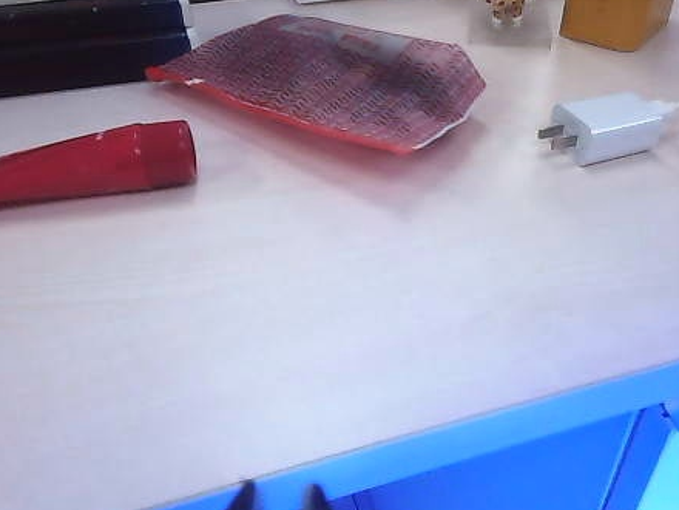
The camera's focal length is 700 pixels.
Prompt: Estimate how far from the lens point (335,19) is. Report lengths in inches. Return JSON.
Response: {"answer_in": 21.7}

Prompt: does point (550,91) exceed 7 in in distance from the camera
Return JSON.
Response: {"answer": true}

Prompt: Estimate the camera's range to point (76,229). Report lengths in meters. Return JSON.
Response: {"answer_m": 0.347}

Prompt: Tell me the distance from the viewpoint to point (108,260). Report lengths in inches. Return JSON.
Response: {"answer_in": 13.0}

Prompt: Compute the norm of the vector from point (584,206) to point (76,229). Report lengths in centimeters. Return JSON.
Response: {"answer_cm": 25.5}

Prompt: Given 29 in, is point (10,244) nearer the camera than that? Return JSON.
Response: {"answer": true}

